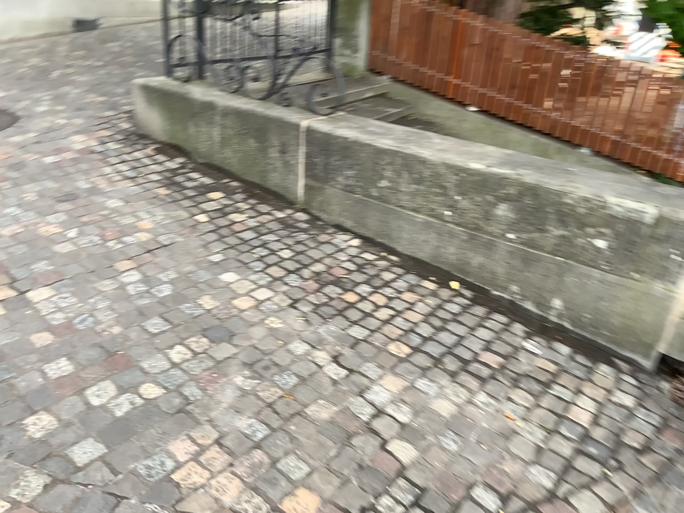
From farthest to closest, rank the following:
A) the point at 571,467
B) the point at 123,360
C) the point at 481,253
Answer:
the point at 481,253, the point at 123,360, the point at 571,467

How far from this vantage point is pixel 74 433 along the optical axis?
1.79 meters

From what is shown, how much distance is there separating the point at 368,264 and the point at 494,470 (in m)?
1.42

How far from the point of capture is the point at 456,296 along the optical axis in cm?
292

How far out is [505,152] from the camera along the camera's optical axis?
297cm

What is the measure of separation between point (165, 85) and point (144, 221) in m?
1.37

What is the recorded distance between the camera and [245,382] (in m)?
2.11

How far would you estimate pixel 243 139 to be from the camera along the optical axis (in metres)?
3.64

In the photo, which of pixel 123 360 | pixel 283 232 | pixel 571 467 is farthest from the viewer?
pixel 283 232

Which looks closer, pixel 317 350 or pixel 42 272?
pixel 317 350

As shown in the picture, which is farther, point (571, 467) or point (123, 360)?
point (123, 360)

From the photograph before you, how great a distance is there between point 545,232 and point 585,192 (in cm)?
26

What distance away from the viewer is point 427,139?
3109mm

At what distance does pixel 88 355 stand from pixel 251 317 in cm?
67

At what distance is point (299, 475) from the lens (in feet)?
5.75

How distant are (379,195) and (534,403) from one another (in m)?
1.42

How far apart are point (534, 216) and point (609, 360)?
0.74 metres

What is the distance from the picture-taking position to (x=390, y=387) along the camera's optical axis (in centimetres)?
219

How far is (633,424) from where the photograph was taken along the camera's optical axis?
2.21m

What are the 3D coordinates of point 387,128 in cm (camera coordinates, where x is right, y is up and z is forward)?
(30, 74, 328)

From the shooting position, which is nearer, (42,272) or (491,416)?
(491,416)

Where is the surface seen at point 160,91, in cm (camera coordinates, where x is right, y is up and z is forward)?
(-126, 119, 406)

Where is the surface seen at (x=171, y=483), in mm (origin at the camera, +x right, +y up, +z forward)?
(-487, -667, 1665)
